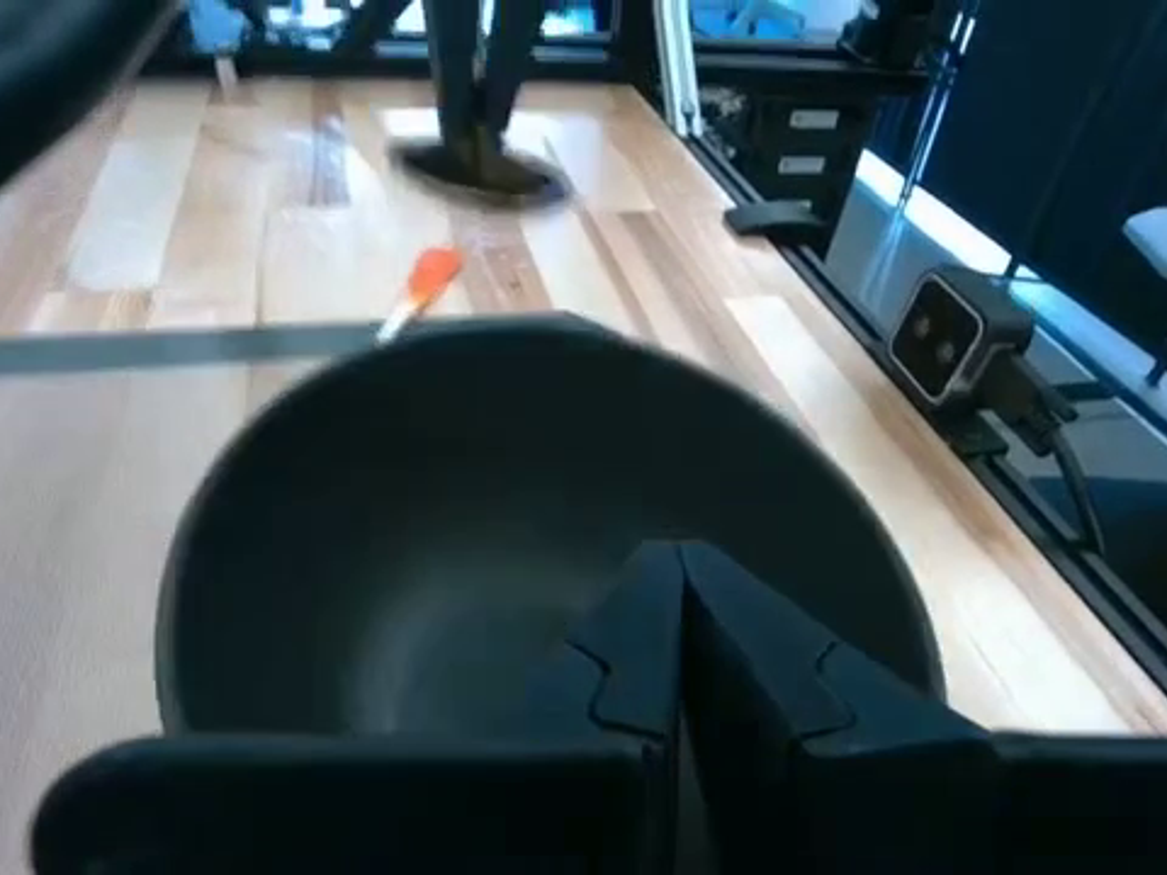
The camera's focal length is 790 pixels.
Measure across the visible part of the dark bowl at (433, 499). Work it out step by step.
Actual span: about 13.9 cm
Opposite edges: (173, 550), (856, 496)
Span in the image = sqrt((856 - 173)^2 + (550 - 496)^2) = 685 px
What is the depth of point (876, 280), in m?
2.127
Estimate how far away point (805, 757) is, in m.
0.057
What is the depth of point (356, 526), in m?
0.182
